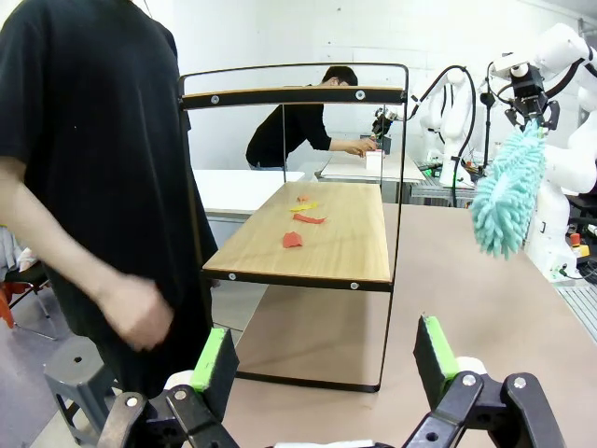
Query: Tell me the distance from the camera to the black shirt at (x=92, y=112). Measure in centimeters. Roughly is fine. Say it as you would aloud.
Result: thirty-nine centimetres
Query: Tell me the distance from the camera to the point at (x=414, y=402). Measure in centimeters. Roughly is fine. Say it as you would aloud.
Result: thirty-six centimetres
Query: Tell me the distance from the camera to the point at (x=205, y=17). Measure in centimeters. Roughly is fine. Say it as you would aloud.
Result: two hundred thirteen centimetres
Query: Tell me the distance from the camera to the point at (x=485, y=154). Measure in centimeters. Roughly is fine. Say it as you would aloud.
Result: two hundred seven centimetres
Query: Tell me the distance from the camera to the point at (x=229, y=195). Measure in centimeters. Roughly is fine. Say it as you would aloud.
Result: one hundred twenty-three centimetres
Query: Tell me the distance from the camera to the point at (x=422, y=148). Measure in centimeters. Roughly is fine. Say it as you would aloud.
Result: three hundred three centimetres
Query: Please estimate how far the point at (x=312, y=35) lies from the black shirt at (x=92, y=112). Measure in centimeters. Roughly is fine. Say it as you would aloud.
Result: three hundred thirty-one centimetres
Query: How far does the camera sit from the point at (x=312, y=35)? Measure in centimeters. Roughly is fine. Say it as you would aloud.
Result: three hundred ten centimetres
